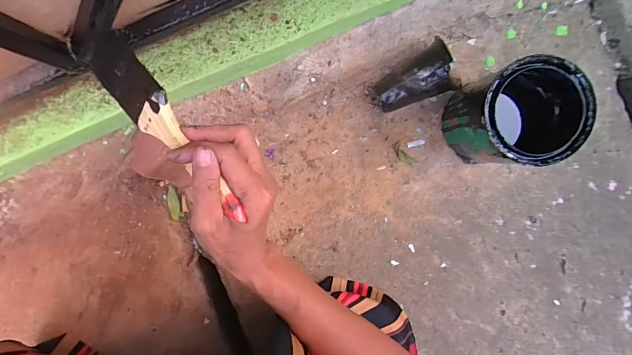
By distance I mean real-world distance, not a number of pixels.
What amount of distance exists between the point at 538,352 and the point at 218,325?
42.4 cm

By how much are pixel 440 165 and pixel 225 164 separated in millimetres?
308

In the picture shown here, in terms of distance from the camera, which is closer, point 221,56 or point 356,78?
point 221,56

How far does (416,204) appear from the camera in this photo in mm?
479

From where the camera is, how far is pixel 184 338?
1.660ft

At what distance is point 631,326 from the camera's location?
480mm

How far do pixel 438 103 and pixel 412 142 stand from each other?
0.059 meters

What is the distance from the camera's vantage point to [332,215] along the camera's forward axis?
0.486m

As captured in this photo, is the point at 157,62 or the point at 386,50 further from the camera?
the point at 386,50

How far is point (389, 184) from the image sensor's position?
481 mm

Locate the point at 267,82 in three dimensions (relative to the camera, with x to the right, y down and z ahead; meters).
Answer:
(-0.062, -0.120, 0.473)

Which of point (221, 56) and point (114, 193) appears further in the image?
point (114, 193)

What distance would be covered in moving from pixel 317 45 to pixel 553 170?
1.093ft

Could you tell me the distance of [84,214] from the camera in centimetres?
50.1

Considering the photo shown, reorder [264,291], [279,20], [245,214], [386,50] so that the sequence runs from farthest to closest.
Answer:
[386,50] > [279,20] > [264,291] > [245,214]

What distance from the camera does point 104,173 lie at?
0.490 metres

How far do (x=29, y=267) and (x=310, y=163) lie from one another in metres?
0.408

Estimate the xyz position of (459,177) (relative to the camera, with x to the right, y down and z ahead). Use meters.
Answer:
(0.184, 0.000, 0.475)

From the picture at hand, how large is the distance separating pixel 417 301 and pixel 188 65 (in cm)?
40.4

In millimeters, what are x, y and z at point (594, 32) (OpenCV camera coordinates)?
(350, -183, 469)

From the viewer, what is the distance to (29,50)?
0.304 meters

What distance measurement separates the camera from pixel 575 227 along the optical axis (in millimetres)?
475

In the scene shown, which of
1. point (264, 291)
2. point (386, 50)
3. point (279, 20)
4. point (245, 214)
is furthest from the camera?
point (386, 50)
